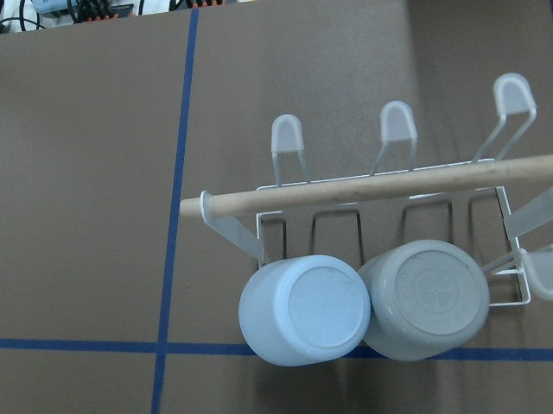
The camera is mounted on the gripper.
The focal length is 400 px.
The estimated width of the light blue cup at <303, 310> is 5.7 cm.
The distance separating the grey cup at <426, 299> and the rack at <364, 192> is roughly 6.4 cm.
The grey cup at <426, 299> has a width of 6.0 cm.
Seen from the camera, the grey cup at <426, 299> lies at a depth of 20.7 cm.
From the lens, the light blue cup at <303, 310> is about 21.6 cm away.
